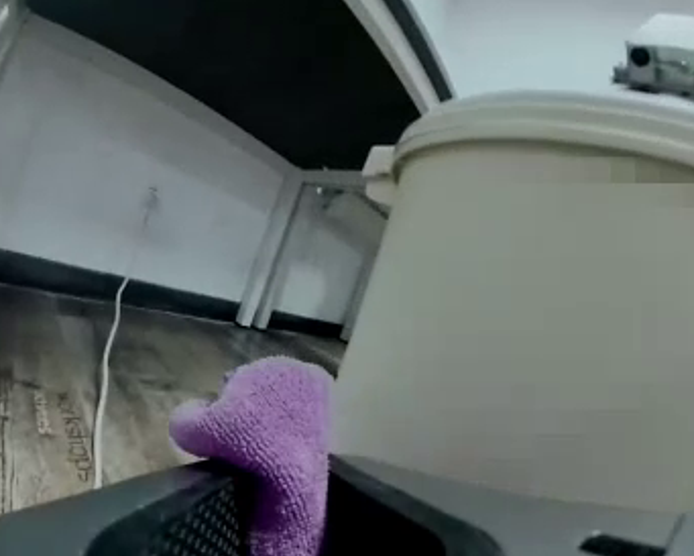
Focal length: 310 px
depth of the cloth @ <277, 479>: 7.3 cm
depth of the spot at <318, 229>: 148.3 cm
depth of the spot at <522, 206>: 13.4 cm
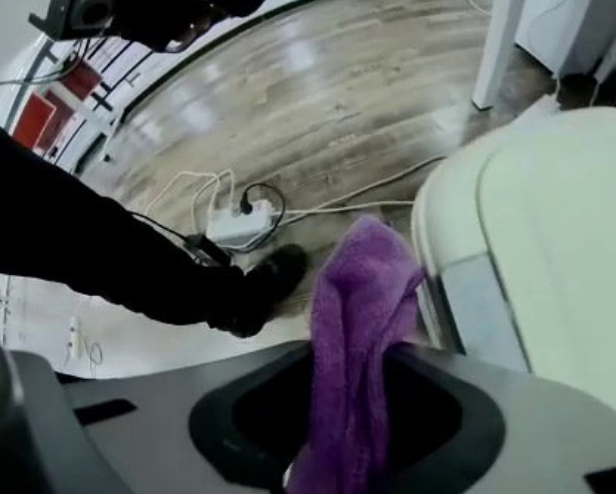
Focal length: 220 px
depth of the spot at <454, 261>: 9.1 cm
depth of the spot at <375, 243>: 10.3 cm
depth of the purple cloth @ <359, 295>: 9.9 cm
